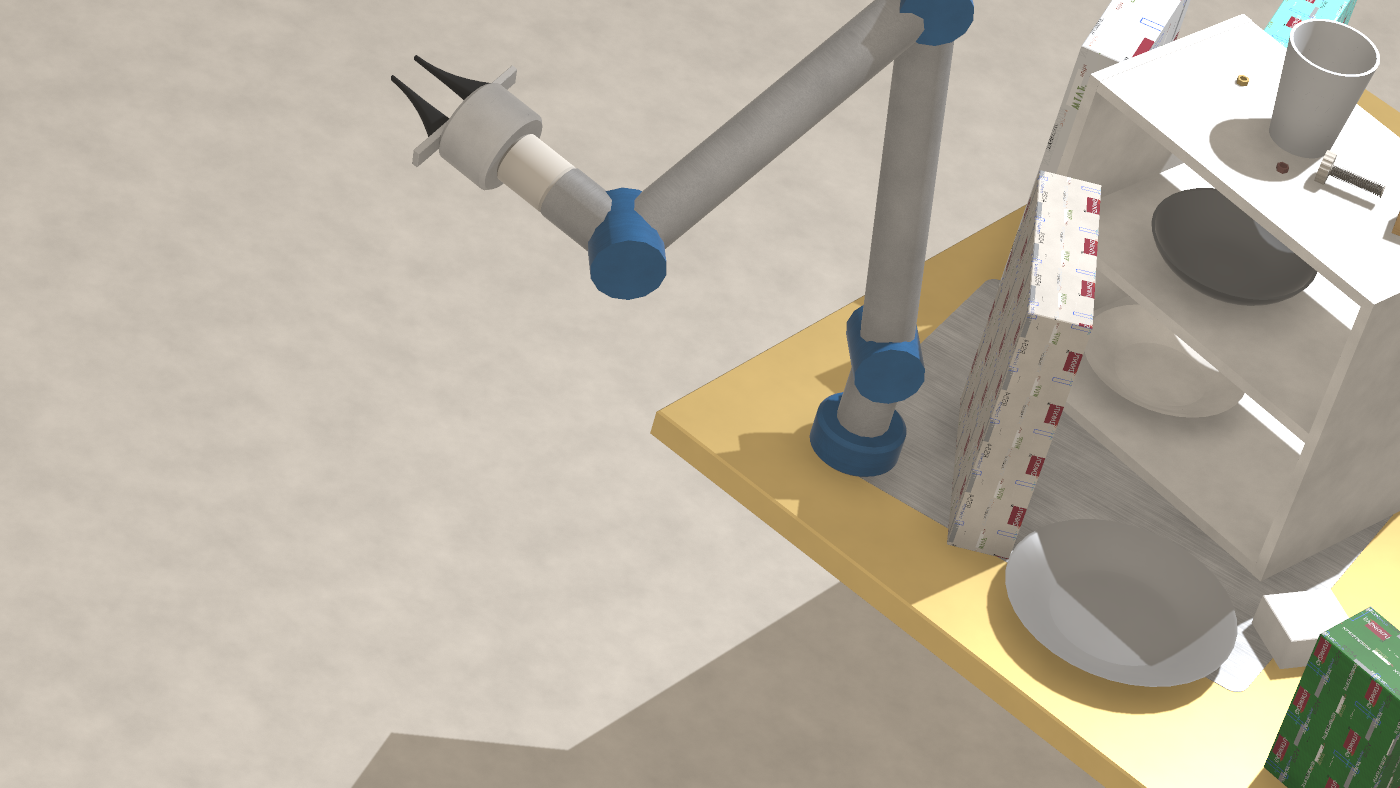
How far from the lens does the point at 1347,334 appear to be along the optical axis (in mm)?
4296

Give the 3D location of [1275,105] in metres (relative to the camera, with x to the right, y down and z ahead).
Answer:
(0.495, -0.248, 4.210)

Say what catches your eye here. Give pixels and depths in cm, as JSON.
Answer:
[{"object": "bowl", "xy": [1226, 250], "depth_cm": 434.3}, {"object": "cup", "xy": [1320, 85], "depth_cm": 415.3}]

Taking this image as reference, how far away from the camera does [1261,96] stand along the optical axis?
4.27 m

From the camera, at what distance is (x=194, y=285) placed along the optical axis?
5528 millimetres

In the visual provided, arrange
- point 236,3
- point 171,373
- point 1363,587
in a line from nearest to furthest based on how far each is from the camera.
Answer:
point 1363,587 < point 171,373 < point 236,3

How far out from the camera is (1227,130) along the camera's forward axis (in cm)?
421.8

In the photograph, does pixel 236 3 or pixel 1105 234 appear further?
pixel 236 3

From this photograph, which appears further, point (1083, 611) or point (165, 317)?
point (165, 317)

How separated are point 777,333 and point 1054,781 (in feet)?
2.41

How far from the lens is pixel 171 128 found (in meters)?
5.73

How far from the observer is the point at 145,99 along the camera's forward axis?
5.76 metres

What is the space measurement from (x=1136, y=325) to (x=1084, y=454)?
0.583ft

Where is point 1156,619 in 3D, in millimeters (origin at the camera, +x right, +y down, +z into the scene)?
(392, 194, 4199)

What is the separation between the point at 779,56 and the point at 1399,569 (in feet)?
6.40

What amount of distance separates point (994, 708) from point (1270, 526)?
1.02m

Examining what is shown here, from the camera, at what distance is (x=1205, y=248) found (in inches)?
170.79

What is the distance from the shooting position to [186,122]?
226.36 inches
